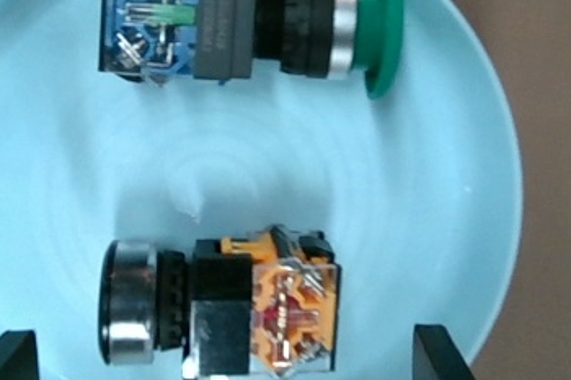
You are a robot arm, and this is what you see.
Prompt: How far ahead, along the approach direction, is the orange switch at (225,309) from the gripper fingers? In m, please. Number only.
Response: 0.011

